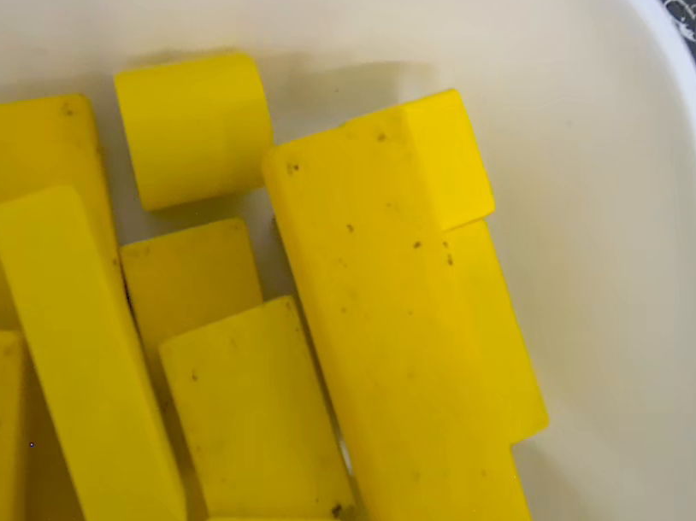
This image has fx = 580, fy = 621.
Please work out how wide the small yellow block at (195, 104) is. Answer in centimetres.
3.0 centimetres
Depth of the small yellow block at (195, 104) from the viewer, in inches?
4.7 inches
